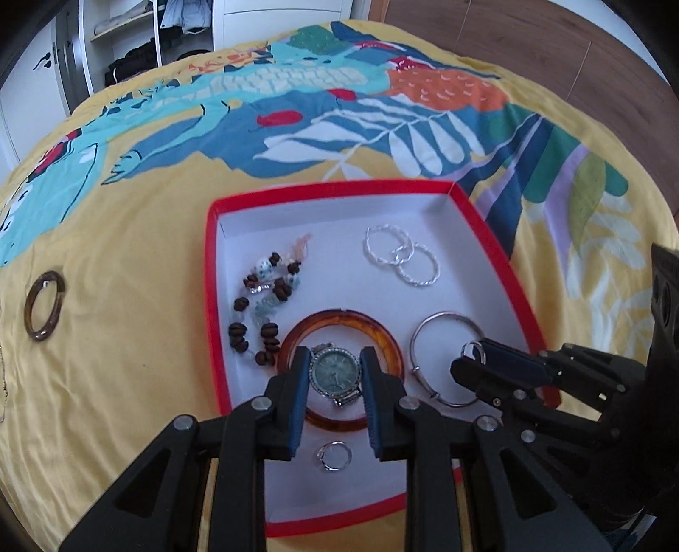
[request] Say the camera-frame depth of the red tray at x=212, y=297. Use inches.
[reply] I'd say 5.4 inches.
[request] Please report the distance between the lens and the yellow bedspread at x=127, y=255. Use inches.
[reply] It's about 6.7 inches away.
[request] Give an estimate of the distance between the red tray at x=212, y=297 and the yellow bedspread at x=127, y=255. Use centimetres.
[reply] roughly 11.7 centimetres
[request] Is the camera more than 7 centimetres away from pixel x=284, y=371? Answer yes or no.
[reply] Yes.
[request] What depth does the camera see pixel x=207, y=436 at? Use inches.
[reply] Looks like 2.6 inches.
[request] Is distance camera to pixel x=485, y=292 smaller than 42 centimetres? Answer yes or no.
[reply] Yes.
